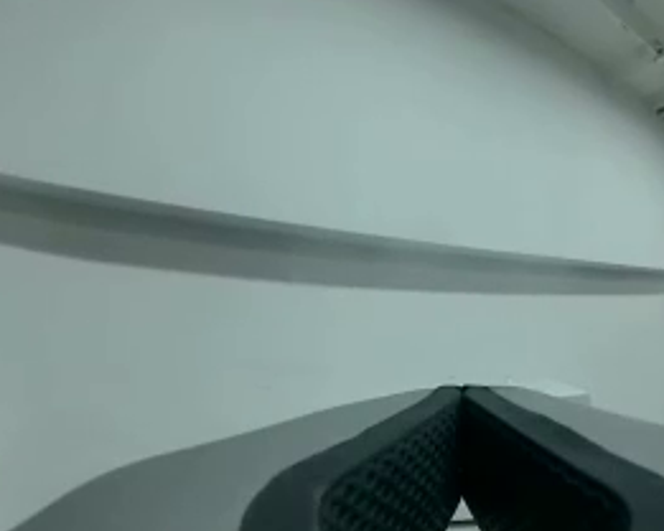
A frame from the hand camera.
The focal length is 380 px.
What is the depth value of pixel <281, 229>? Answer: 4.0 ft
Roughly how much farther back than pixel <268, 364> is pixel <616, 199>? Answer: 2.0 ft
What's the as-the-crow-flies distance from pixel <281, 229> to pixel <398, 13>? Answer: 3.7 ft
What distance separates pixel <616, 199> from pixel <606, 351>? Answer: 3.0 ft
